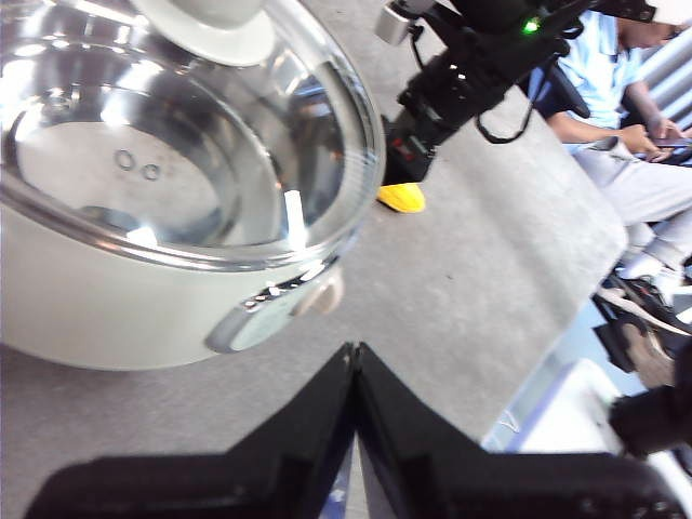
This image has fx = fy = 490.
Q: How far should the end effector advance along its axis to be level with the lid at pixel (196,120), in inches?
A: It's 10.0 inches.
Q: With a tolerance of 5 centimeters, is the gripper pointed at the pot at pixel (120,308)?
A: no
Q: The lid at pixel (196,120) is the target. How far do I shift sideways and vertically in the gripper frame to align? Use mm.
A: In the end effector's frame, pointing the fingers straight at the lid at pixel (196,120) calls for a shift of 112 millimeters to the left and 42 millimeters up.
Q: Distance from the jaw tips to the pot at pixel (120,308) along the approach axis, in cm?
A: Roughly 7.8 centimeters ahead of the tips.
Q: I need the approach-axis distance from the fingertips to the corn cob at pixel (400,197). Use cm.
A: Around 37.3 centimeters to go.
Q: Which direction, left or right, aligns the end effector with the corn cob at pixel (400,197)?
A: Easy: right.
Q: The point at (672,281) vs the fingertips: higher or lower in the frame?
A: In the frame, the point at (672,281) appears higher than the fingertips.
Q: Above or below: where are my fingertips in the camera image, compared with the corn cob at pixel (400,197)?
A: The fingertips appear below the corn cob at pixel (400,197) in the camera image.
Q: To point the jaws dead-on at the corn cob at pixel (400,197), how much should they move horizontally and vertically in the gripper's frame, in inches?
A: In the tool frame, pointing the fingers straight at the corn cob at pixel (400,197) calls for a shift of 1.8 inches to the right and 1.6 inches down.
